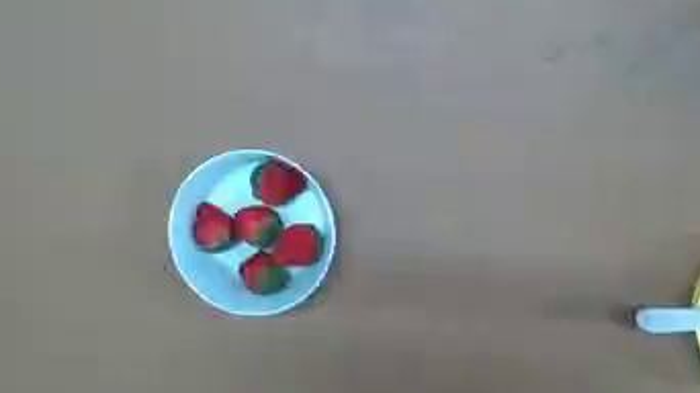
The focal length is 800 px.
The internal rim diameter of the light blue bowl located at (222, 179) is 11 centimetres.
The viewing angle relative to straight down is 8 degrees.
